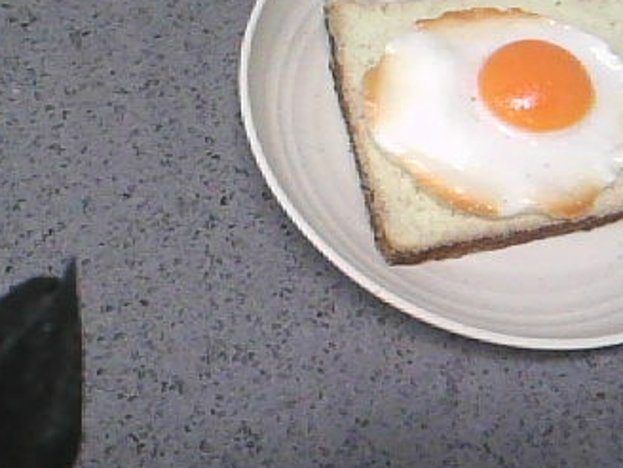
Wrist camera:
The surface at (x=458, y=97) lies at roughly 321 mm from the camera.
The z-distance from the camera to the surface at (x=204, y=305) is 311 mm.
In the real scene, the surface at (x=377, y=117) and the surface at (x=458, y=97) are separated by 30 mm, point to point.
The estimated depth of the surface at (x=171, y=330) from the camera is 307 mm.
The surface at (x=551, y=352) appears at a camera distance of 311 mm.
